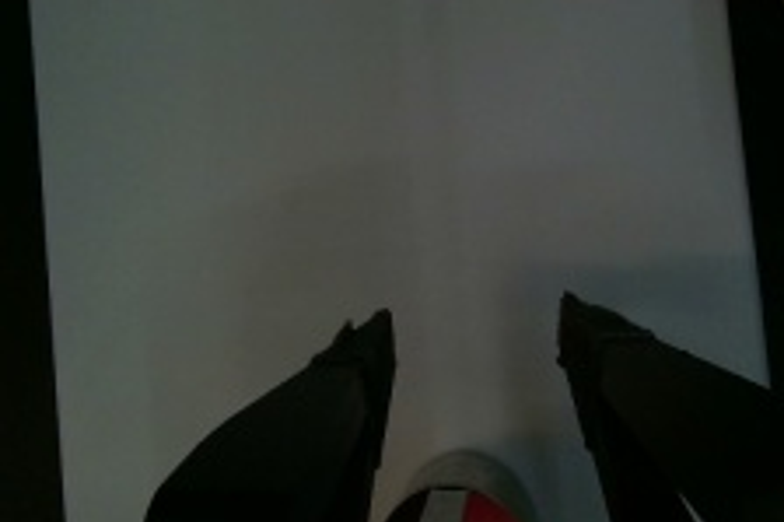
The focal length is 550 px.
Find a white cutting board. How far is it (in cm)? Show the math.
Pixel: (386, 106)
Edges: (50, 287), (749, 243)
Apparent span = √((749 - 50)² + (287 - 243)²) = 700 px
Real span ≈ 28.0 cm
Depth = focal length × real span / apparent span = 550 × 28.0 / 700 = 22.0 cm
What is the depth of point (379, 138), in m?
0.21
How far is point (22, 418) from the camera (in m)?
0.23
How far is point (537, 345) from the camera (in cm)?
20.4
